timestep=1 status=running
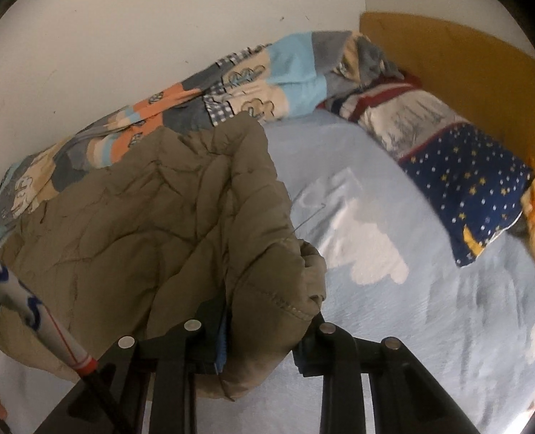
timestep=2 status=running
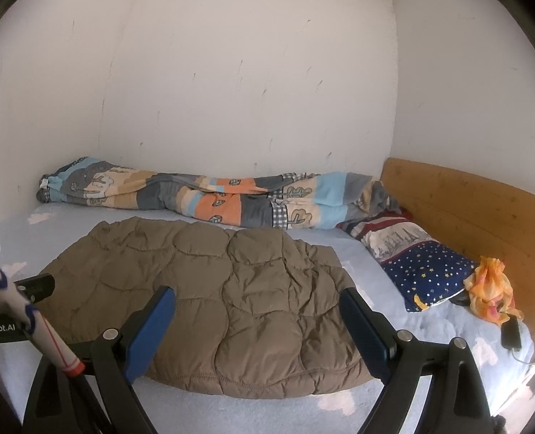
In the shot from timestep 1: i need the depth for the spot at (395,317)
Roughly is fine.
Maybe 8 inches.
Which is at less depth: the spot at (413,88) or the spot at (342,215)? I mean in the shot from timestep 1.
The spot at (342,215), by the look of it.
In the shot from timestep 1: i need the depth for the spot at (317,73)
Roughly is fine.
18 inches.
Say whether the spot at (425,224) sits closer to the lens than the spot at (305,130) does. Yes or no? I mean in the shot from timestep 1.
yes
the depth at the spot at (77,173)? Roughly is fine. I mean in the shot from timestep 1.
That's 19 inches.
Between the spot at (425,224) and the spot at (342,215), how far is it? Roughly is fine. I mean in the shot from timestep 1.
About 6 inches, straight-line.
